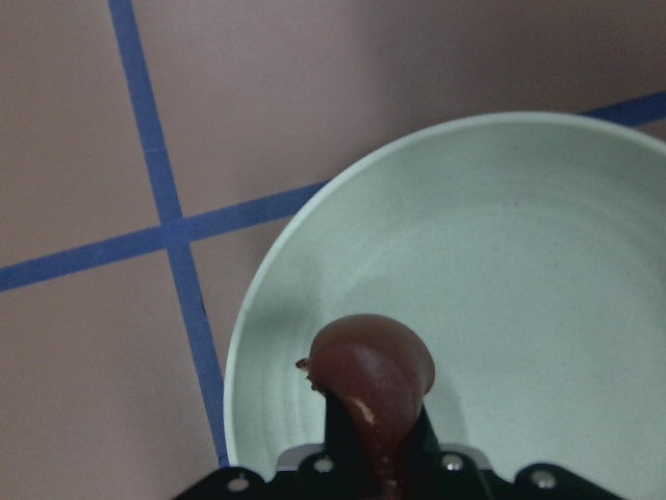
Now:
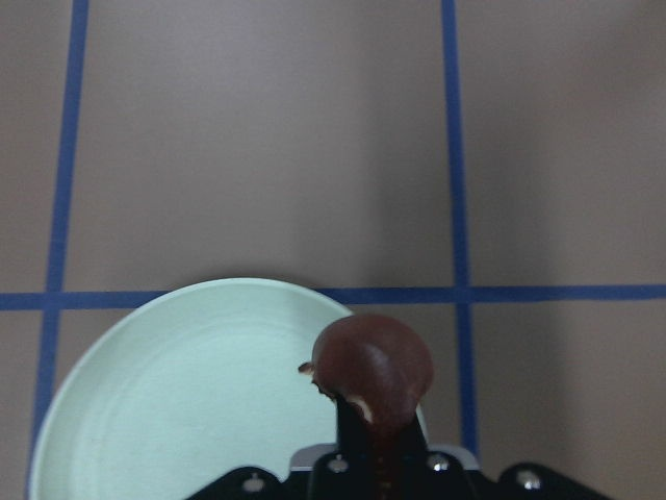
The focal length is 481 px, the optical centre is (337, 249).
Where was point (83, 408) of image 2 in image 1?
[263, 366]
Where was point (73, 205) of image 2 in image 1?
[159, 94]
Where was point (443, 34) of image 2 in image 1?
out of view
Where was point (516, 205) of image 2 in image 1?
out of view
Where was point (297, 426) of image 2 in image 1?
[567, 331]
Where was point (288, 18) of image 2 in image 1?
out of view
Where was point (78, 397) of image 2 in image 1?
[253, 353]
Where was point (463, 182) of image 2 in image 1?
out of view
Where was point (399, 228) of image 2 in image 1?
out of view
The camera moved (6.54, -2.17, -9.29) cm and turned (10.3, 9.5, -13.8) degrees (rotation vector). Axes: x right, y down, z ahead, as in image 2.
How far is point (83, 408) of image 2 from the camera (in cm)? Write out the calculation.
Match in image 1: (263, 366)
Lens distortion: small
With the camera's turn undone = (263, 366) rotated by (-10.3, -9.5, 13.8) degrees = (131, 436)
Parallax in x = 131 - 83 = 48 px
Pixels from centre = 131 - 337 = -206 px
Depth = (focal length · move right - pixels from centre · move ahead) / parallax = (481 · 6.54 - (-206) · (-9.29)) / 48 = (3145.74 - 1913.74) / 48 = 1232 / 48 = 25.7 cm
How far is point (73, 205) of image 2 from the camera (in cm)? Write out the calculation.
Match in image 1: (159, 94)
Lens distortion: small
With the camera's turn undone = (159, 94) rotated by (-10.3, -9.5, 13.8) degrees = (108, 129)
Parallax in y = 129 - 205 = -76 px
Pixels from centre = 129 - 249 = -120 px
Depth = (focal length · move down - pixels from centre · move ahead) / parallax = (481 · (-2.17) - (-120) · (-9.29)) / (-76) = (-1043.77 - 1114.8) / (-76) = -2158.57 / (-76) = 28.4 cm
